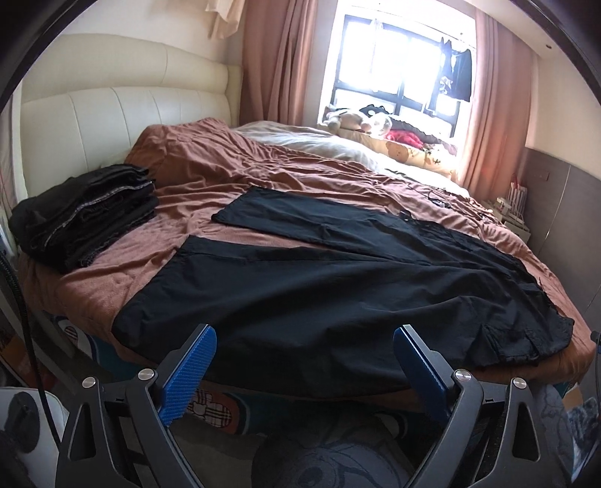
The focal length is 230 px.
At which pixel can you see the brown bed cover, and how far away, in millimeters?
(180, 180), 549 millimeters

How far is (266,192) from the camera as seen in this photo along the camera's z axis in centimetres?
61.7

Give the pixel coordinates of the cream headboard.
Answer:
(112, 105)

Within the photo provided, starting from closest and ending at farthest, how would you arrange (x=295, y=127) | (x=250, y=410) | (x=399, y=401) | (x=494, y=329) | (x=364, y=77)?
(x=399, y=401)
(x=494, y=329)
(x=250, y=410)
(x=295, y=127)
(x=364, y=77)

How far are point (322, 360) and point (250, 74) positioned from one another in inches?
69.74

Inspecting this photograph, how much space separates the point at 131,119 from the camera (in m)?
0.586

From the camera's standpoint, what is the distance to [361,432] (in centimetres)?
17.7

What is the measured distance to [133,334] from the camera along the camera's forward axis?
0.194 m

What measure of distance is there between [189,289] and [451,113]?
9.937 feet

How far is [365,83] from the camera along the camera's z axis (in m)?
1.877

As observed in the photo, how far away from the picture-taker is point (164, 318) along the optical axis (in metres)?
0.219

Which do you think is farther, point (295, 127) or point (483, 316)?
point (295, 127)

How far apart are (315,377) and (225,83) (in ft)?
5.854

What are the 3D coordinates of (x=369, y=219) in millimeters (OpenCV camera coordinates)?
(173, -105, 563)

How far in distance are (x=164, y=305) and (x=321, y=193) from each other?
54.6 cm

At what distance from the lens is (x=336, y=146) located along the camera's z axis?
3.594ft

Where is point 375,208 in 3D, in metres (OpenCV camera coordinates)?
(0.222, -0.156, 0.656)

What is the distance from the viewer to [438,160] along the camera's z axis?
1.519m

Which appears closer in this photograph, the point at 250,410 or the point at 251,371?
the point at 251,371
